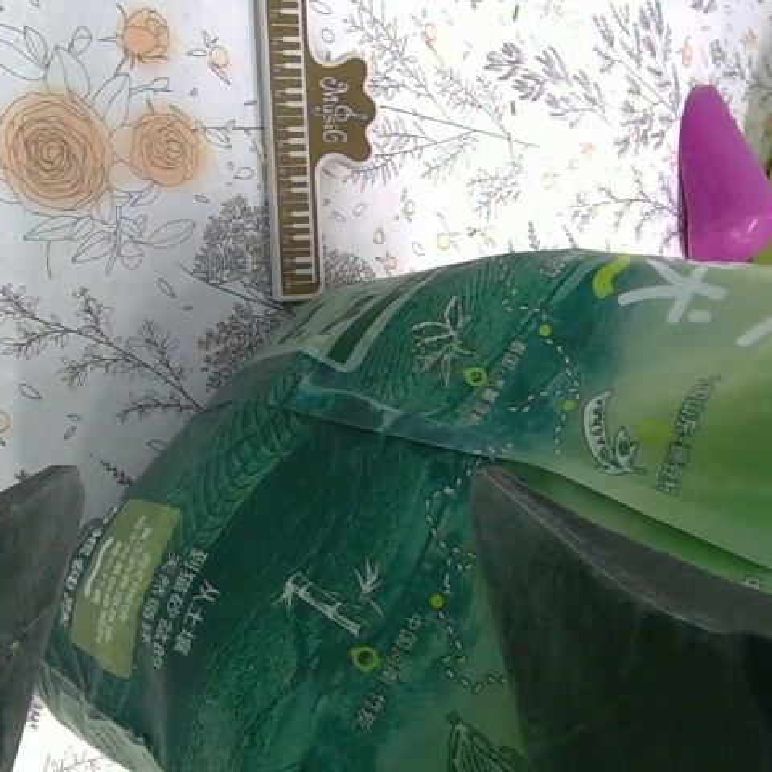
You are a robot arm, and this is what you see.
Q: Is the gripper lined up with the green bag seen at (716, 401) to within 4 centimeters? (Y/N)
A: N
Q: Does the purple scoop seen at (730, 197) lie on the left-hand or right-hand side of the gripper?
A: It's right for the purple scoop seen at (730, 197).
Q: Is the purple scoop seen at (730, 197) still farther away than 17 centimeters along the line the tool tip is pointing? (Y/N)
A: Y
